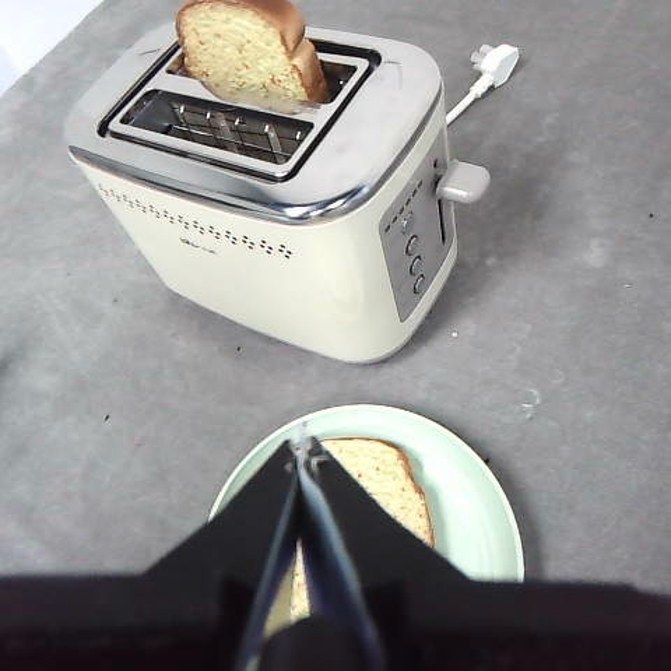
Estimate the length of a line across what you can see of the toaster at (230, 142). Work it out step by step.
Actual size ~ 28.9 cm
Edges: (94, 84), (456, 240)
Size in pixels = sqrt((456 - 94)**2 + (240 - 84)**2) = 394 px
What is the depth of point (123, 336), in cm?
57.6
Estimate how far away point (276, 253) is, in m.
0.383
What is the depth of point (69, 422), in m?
0.537
